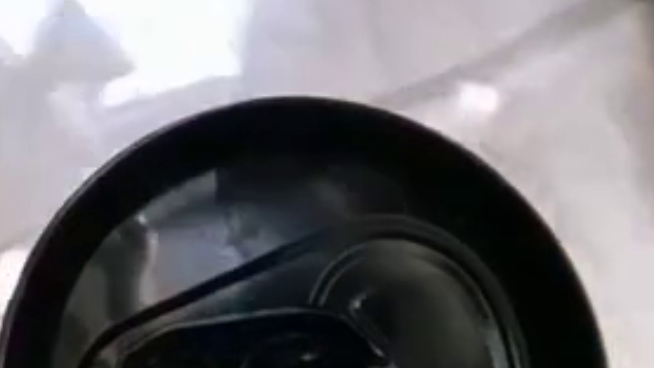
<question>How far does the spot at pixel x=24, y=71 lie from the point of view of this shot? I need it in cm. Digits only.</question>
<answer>28.7</answer>
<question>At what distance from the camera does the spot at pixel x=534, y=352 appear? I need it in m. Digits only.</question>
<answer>0.078</answer>
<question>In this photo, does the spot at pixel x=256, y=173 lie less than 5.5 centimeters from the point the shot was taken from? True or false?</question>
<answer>False</answer>
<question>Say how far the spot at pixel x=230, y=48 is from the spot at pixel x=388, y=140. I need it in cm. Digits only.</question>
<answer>23.4</answer>
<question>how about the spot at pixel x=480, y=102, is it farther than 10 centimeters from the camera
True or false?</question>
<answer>True</answer>
